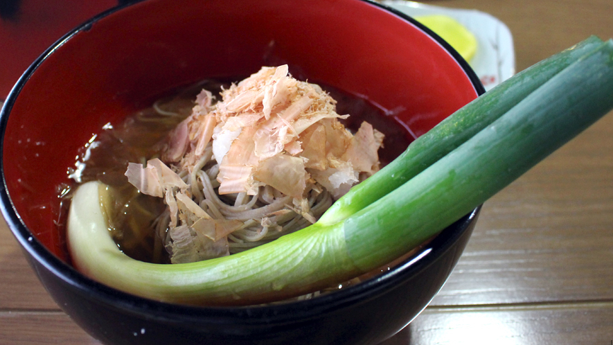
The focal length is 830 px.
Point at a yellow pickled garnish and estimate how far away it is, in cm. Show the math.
Location: (452, 34)
Edges: (422, 15), (475, 50)
Apparent span = √((475 - 422)² + (50 - 15)²) = 64 px
True span ≈ 3.7 cm
Distance = focal length · true span / apparent span = 830 · 3.7 / 64 = 48.0 cm
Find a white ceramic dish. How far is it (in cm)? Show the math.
Location: (485, 34)
Edges: (386, 0), (515, 66)
Apparent span = √((515 - 386)² + (66 - 0)²) = 145 px
True span ≈ 8.4 cm
Distance = focal length · true span / apparent span = 830 · 8.4 / 145 = 48.1 cm
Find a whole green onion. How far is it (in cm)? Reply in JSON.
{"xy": [386, 195], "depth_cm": 29.5}
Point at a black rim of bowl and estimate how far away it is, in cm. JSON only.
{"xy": [218, 313], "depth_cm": 26.4}
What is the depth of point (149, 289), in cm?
29.7
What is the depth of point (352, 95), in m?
0.397
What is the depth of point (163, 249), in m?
0.338
